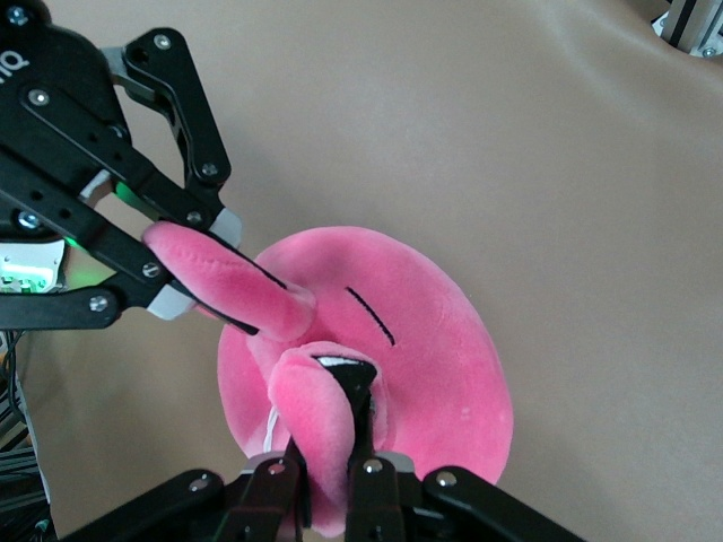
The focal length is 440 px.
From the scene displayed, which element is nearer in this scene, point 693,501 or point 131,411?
point 693,501

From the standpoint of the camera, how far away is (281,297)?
0.571 ft

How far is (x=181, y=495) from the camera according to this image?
0.342 feet

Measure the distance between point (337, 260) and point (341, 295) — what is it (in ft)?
0.059

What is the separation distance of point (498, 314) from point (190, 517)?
466mm

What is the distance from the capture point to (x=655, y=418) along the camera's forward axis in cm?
44.4

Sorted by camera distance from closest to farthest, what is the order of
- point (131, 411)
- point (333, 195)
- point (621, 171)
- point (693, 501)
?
point (693, 501) → point (621, 171) → point (333, 195) → point (131, 411)

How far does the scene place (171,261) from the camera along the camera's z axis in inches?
6.06

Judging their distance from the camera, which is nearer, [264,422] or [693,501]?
[264,422]

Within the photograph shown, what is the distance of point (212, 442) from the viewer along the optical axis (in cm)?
64.8

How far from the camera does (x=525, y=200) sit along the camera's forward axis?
0.531 m

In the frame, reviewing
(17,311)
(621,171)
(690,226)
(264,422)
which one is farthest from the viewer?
(621,171)

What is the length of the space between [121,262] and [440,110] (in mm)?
531

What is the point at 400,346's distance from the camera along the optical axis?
0.195 metres

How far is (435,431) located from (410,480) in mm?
70

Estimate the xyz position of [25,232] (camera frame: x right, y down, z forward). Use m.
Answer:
(-0.119, -0.014, 0.152)

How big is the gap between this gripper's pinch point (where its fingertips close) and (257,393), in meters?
0.056

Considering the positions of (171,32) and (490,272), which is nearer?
(171,32)

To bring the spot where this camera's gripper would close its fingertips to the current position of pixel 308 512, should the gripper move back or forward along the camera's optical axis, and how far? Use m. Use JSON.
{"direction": "back", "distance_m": 0.041}

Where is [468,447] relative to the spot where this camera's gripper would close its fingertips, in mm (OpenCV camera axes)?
(55, 14, 21)

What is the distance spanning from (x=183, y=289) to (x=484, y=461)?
14.0 cm

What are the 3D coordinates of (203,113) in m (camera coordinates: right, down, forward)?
(-0.061, -0.060, 0.165)

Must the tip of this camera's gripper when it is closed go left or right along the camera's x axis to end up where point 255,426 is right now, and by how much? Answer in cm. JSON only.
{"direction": "left", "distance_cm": 4.0}

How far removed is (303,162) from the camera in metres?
0.669

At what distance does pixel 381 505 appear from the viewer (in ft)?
0.312

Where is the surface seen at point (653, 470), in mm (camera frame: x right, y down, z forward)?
(293, 200, 438)

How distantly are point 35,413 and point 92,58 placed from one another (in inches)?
36.11
